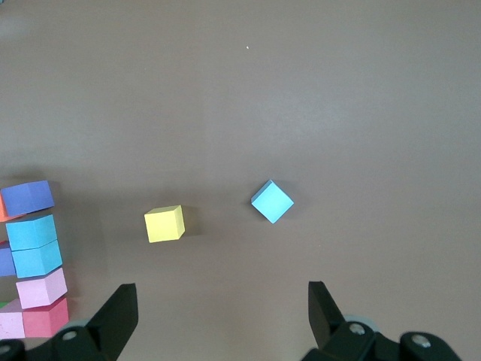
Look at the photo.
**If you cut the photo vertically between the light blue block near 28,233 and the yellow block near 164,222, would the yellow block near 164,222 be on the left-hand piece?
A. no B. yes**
A

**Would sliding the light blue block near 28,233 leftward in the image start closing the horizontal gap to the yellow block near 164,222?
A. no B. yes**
A

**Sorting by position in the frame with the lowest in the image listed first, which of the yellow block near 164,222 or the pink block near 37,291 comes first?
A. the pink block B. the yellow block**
A

